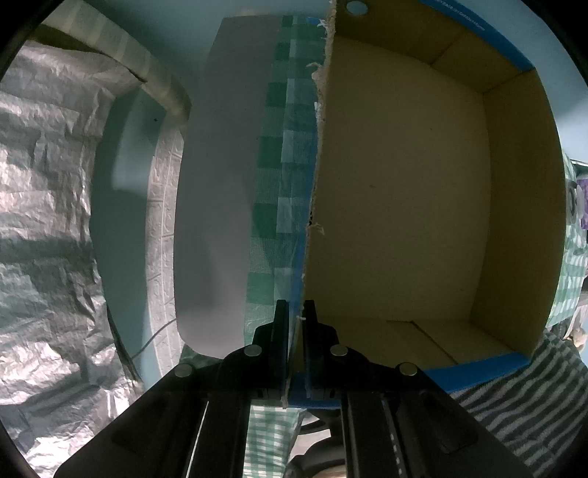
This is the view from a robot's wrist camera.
Query: Camera distance of the point at 347,304 in centimetres? Leave out the unit.
Result: 18.7
Query: Depth to the point at 233,175, please. Give it in centimetres. Leave out the unit.
Result: 18.1
Query: How far away does the point at 309,102 sit from the point where this was shot in centimetres? Leave out the unit.
Result: 17.3
Query: how far away is the point at 270,125 from the camera in this shot
Give it in centimetres. Leave out the unit.
Result: 17.6
Query: Camera distance of the point at 477,199 in centimetres? Leave out the unit.
Result: 17.0
Query: How far into the scene is the point at 454,128, counting from the camera in centimetres? Leave out the unit.
Result: 16.3
